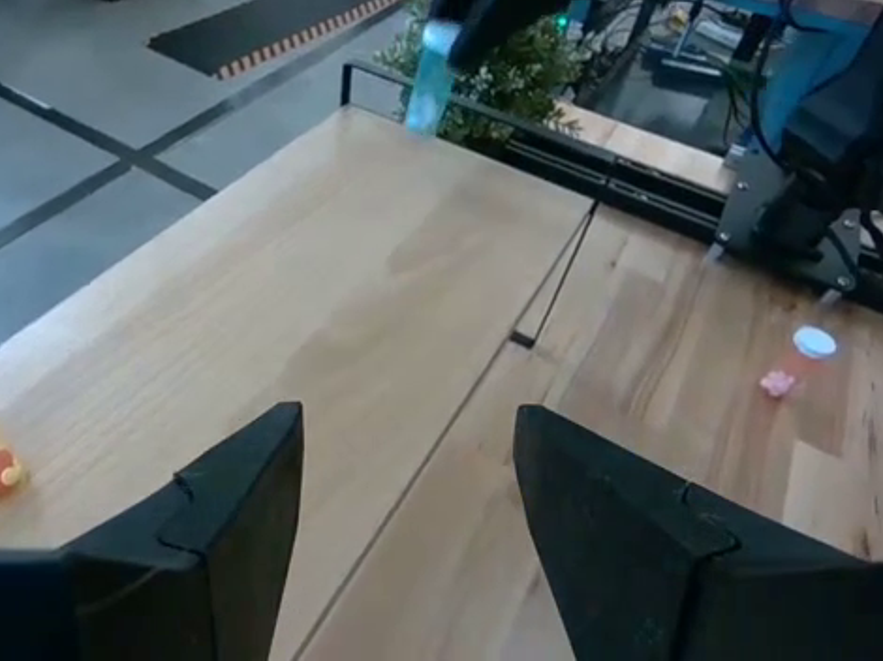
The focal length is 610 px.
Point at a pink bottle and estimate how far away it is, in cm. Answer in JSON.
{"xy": [814, 344], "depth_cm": 44.6}
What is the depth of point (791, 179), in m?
0.561
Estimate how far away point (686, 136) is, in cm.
217.0
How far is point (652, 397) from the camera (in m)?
0.480
